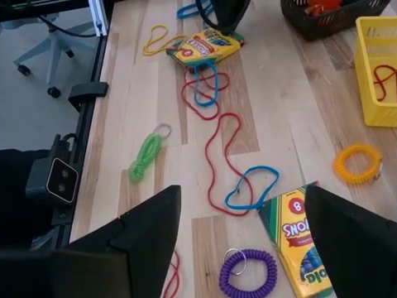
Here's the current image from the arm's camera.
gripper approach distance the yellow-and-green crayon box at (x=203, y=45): 367 mm
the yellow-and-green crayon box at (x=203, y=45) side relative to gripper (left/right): Left
